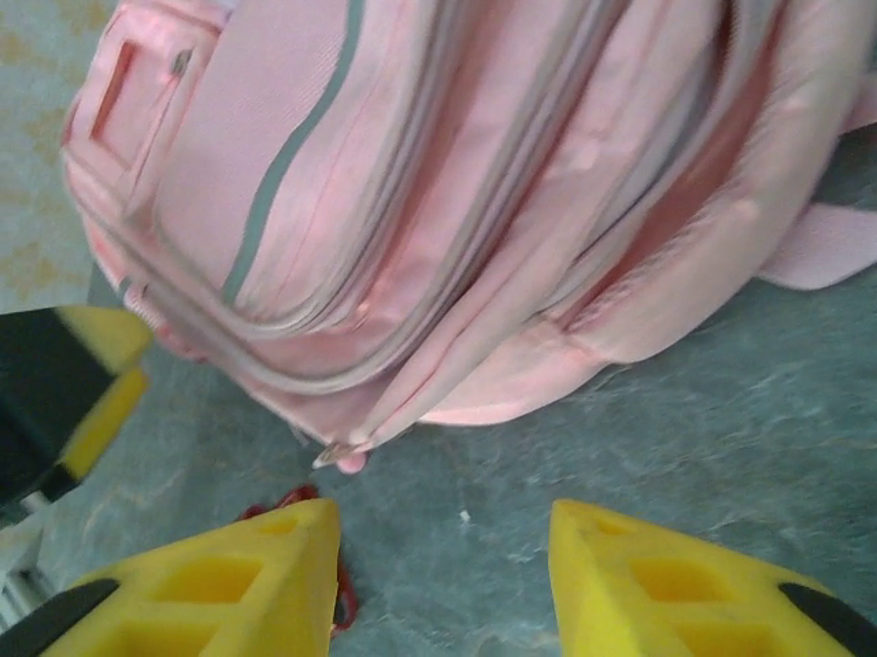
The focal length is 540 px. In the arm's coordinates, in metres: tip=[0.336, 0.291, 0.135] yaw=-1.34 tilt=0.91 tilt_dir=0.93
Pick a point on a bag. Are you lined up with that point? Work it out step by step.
Bag: pixel (452, 178)
Going straight down, the gripper lands at: (660, 479)
Error right in the image ~ -0.036 m
Error up in the image ~ 0.094 m
Image right, in the arm's axes = (cos(yaw), sin(yaw)) = (cos(-1.34), sin(-1.34)) = (0.229, -0.973)
Image up, in the arm's axes = (-sin(yaw), cos(yaw)) = (0.973, 0.229)
Move = error right * image right + error up * image up = -0.036 * (0.229, -0.973) + 0.094 * (0.973, 0.229) = (0.083, 0.057) m
New position = tip + move = (0.336, 0.291) + (0.083, 0.057) = (0.419, 0.348) m
Length of the move = sqrt(0.083**2 + 0.057**2) = 0.101 m
Lined up (within 0.02 m)? 0.101 >= 0.02, so no
